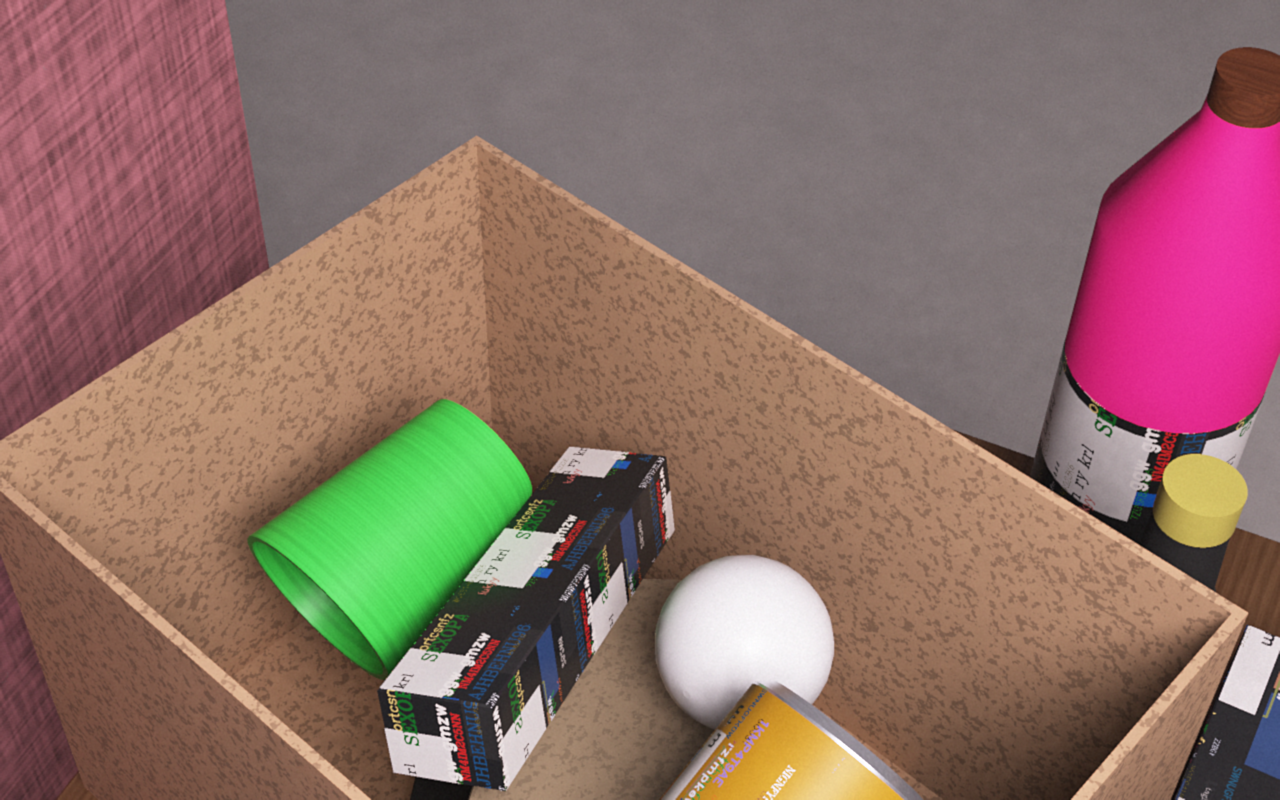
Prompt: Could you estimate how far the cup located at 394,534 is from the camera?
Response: 29.1 inches

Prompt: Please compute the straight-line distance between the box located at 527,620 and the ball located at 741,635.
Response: 3.3 inches

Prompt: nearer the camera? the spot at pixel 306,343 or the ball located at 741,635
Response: the ball located at 741,635

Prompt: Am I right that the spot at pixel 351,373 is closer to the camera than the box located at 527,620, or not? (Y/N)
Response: N

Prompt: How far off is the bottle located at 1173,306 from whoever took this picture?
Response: 29.7 inches

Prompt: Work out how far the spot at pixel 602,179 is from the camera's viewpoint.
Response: 85.4 inches

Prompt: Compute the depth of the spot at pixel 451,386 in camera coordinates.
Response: 35.7 inches

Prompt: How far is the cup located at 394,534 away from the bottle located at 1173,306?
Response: 12.6 inches

